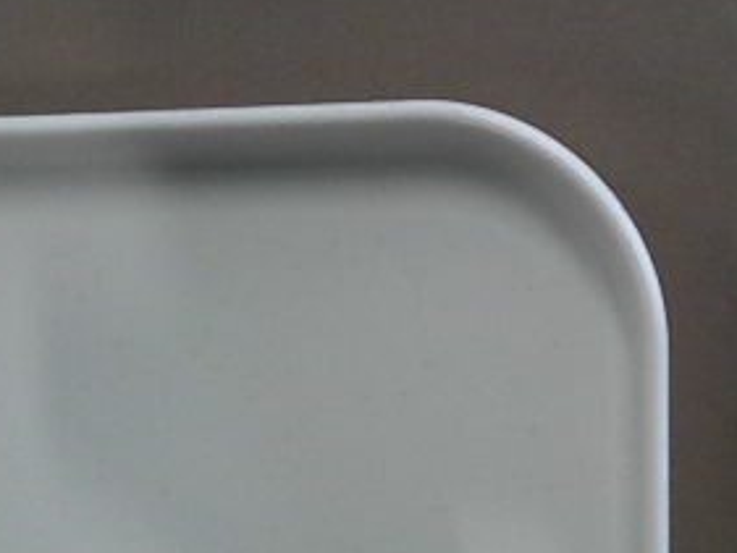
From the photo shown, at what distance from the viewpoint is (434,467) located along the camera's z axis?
0.193 metres

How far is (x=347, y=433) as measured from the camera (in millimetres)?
196

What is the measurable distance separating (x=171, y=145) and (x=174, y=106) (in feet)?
0.033

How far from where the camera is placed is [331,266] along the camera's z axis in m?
0.198

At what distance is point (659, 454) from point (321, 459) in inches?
2.14

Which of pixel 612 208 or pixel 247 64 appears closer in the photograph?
pixel 612 208

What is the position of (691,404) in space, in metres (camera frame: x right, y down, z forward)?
(0.051, 0.020, 0.187)

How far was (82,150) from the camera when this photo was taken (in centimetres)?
21.1

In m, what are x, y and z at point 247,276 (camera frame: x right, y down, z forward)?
(-0.019, 0.000, 0.201)

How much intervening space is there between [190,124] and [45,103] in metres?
0.031

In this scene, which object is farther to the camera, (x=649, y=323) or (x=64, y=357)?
(x=64, y=357)

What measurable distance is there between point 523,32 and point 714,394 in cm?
6.5

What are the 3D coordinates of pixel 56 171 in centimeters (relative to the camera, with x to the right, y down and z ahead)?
(-5.2, -1.8, 21.2)

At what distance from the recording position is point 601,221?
0.187 metres

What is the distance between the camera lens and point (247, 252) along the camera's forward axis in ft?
0.662

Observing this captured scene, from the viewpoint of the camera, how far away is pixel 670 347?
187 millimetres

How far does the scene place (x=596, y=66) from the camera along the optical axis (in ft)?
0.617

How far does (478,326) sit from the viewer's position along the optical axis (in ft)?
0.628

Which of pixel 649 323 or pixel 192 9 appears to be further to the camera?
pixel 192 9

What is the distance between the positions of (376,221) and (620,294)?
0.041 meters

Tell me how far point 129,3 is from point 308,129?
0.136 ft
